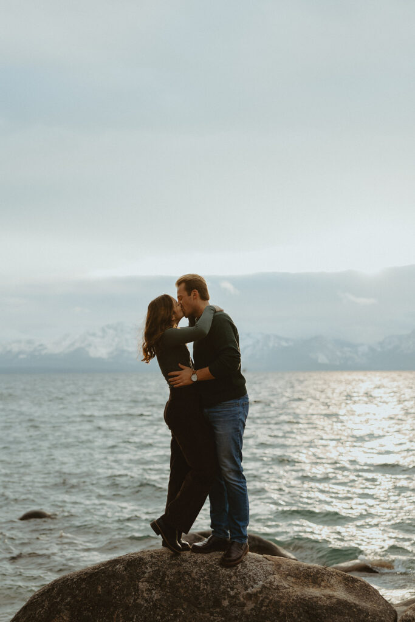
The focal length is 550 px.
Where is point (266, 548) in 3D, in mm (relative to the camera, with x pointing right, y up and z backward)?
(1216, -4894, -11445)

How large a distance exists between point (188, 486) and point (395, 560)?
362 inches

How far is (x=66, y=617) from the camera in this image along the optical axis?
6309 millimetres

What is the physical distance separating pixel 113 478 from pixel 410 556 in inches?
507

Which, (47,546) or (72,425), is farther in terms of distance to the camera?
(72,425)

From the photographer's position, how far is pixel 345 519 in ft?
55.7

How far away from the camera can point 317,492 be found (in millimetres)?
20250

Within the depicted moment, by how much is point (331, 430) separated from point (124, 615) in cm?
3454

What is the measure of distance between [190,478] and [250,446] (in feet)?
83.4

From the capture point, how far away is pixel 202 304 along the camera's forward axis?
21.4 ft

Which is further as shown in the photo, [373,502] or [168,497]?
[373,502]

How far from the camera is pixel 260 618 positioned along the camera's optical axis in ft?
20.0

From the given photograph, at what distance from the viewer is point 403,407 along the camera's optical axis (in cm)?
6022

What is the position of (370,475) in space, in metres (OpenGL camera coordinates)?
(6.75, -6.84, -23.00)

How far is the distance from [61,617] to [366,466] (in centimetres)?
2129

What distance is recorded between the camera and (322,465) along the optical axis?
83.7 feet

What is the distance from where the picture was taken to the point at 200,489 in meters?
6.49

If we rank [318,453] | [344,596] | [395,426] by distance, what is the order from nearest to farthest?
[344,596] < [318,453] < [395,426]

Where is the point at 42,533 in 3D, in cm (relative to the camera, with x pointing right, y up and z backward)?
(-474, -638, -1591)

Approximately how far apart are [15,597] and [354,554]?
8.05m

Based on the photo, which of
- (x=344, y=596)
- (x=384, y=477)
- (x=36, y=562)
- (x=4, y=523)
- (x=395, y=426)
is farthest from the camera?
(x=395, y=426)

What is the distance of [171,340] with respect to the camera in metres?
6.32

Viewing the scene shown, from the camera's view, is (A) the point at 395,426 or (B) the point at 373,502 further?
(A) the point at 395,426
